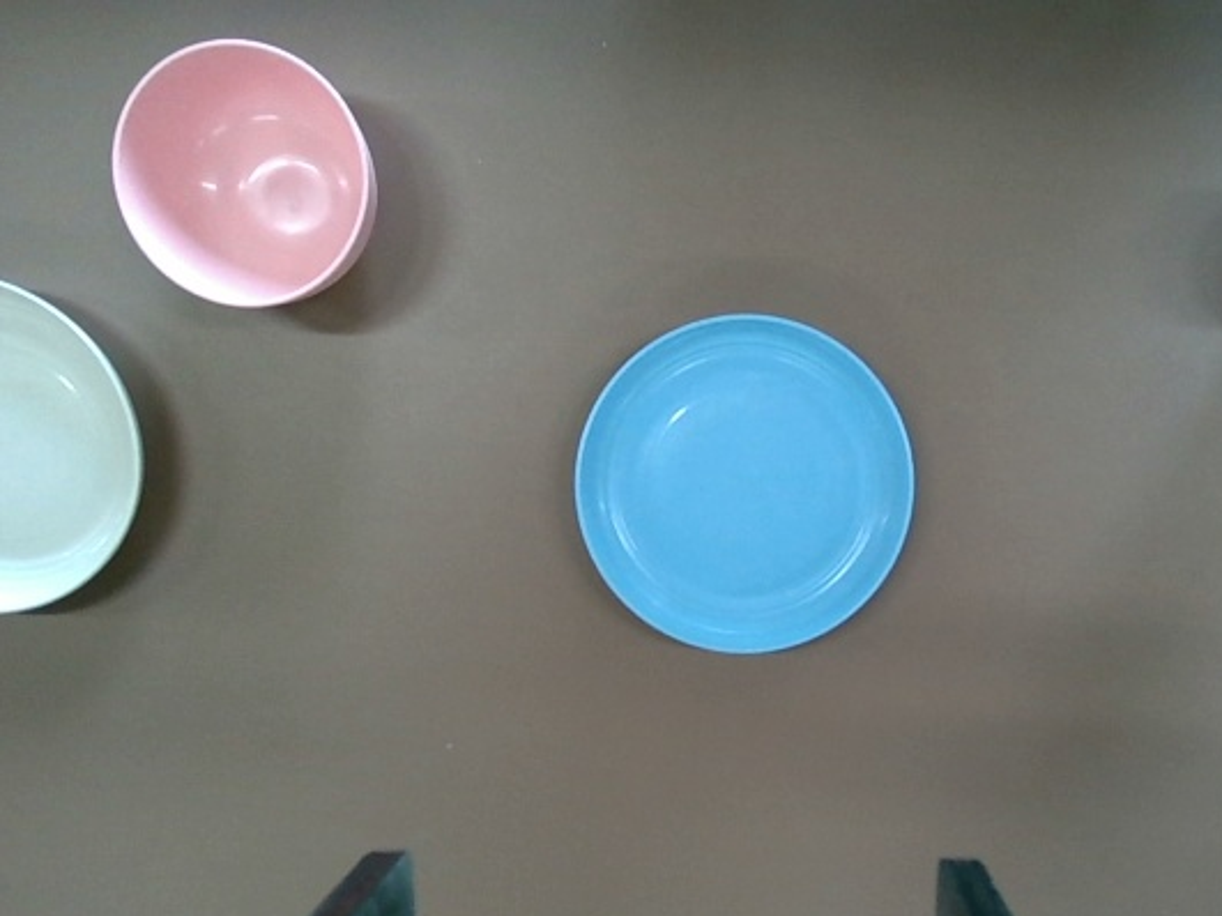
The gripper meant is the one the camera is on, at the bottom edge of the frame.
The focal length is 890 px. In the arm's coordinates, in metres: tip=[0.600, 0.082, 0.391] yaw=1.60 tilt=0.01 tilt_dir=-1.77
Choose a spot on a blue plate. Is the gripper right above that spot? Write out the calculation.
Blue plate: at (744, 482)
Going straight down, the gripper lands at: (725, 581)
Gap right in the picture ≈ 0.013 m
Gap up in the picture ≈ 0.061 m
Picture right, in the arm's axes = (cos(yaw), sin(yaw)) = (cos(1.60), sin(1.60)) = (-0.029, 1.000)
Picture up, in the arm's axes = (-sin(yaw), cos(yaw)) = (-1.000, -0.029)
Move = gap right × picture right + gap up × picture up = 0.013 × (-0.029, 1.000) + 0.061 × (-1.000, -0.029) = (-0.061, 0.011) m
New position = tip + move = (0.600, 0.082) + (-0.061, 0.011) = (0.539, 0.093) m
Length of the move = √((-0.061)² + 0.011²) = 0.062 m
Lined up (within 0.02 m)? 0.062 ≥ 0.02, so no
